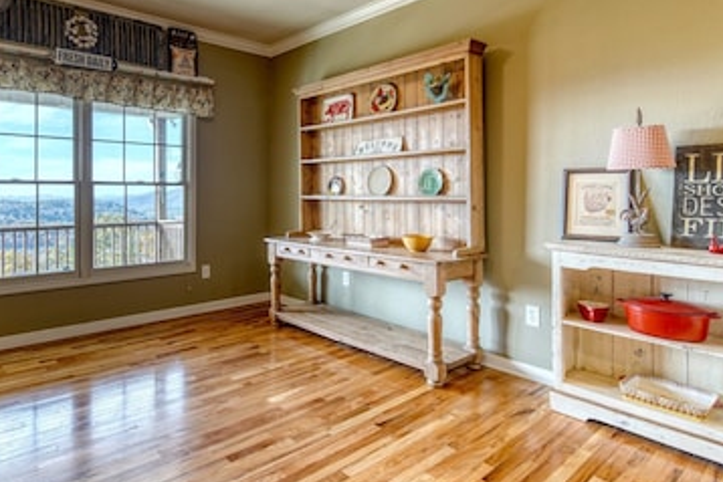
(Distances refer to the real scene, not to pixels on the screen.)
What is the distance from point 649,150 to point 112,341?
11.9 ft

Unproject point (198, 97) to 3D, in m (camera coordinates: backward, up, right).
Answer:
(-4.15, 1.32, -1.51)

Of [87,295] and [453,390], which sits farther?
[87,295]

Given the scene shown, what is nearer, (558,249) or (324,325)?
(558,249)

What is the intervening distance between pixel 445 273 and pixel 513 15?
1.67m

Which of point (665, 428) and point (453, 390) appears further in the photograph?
point (453, 390)

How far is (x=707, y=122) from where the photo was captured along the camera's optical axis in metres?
2.46

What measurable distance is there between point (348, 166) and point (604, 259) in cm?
221

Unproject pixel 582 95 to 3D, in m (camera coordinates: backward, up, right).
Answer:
(-2.83, 0.84, 1.22)

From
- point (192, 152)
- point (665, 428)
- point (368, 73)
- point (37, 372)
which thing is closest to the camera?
point (665, 428)

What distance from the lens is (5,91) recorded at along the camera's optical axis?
10.3ft

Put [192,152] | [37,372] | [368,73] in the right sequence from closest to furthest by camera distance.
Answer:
1. [37,372]
2. [368,73]
3. [192,152]

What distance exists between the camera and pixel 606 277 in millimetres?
2797

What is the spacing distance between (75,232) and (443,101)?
3.00 m

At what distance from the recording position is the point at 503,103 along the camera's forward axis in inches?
124

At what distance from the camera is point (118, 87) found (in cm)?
361

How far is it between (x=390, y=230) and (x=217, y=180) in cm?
182

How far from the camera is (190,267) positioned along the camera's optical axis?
14.3 ft

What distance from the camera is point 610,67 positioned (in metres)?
2.72

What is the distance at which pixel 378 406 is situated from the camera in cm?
270

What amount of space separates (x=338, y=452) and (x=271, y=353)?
1328mm

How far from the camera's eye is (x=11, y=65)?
3061 mm

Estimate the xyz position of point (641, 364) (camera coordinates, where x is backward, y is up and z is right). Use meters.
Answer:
(-2.76, -0.61, 1.41)
